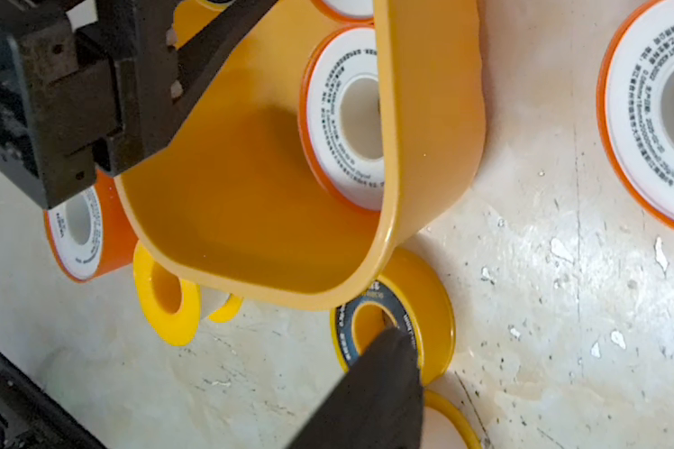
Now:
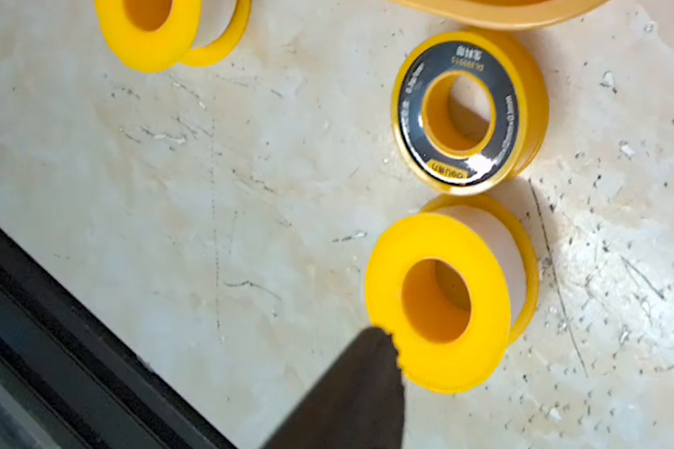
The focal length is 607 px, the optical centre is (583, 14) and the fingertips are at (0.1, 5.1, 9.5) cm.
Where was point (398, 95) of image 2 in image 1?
[337, 328]
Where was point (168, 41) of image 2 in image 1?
[186, 318]
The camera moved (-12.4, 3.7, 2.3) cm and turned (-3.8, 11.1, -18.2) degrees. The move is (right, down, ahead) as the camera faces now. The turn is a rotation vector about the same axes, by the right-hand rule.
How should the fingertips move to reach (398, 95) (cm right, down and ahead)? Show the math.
Same point in image 1: (337, 328)
Lens distortion: small
With the camera's turn undone = (337, 328) rotated by (3.8, -11.1, 18.2) degrees = (106, 194)
Shift in x = 106 - 398 = -292 px
Pixels from centre = 106 - 583 = -477 px
Depth = (focal length * move right - pixels from centre * move ahead) / shift = (607 * (-12.4) - (-477) * 2.3) / (-292) = (-7526.8 - (-1097.1)) / (-292) = -6429.7 / (-292) = 22.0 cm
Right of the camera: about -6.7 cm
Down from the camera: about 2.7 cm
From the fingertips = (right, down, depth) - fingertips = (-6.7, 2.7, 22.0) - (0.1, 5.1, 9.5) = (-6.8, -2.4, 12.5) cm
Is that point where the fingertips would close? no
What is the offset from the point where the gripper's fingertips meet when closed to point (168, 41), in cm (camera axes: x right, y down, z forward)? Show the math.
Same point in image 1: (186, 318)
Lens distortion: small
With the camera's turn undone = (186, 318) rotated by (3.8, -11.1, 18.2) degrees = (-80, 141)
Shift in x = -80 - 168 = -248 px
Pixels from centre = -80 - 583 = -663 px
Depth = (focal length * move right - pixels from centre * move ahead) / shift = (607 * (-12.4) - (-663) * 2.3) / (-248) = (-7526.8 - (-1524.9)) / (-248) = -6001.9 / (-248) = 24.2 cm
Right of the camera = (x - centre x) * depth / focal length = (168 - 583) * 24.2 / 607 = -16.5 cm
Down from the camera = (y - centre y) * depth / focal length = (41 - 14) * 24.2 / 607 = 1.1 cm
From the fingertips = (right, down, depth) - fingertips = (-16.5, 1.1, 24.2) - (0.1, 5.1, 9.5) = (-16.6, -4.0, 14.7) cm
Is that point where the fingertips would close? no
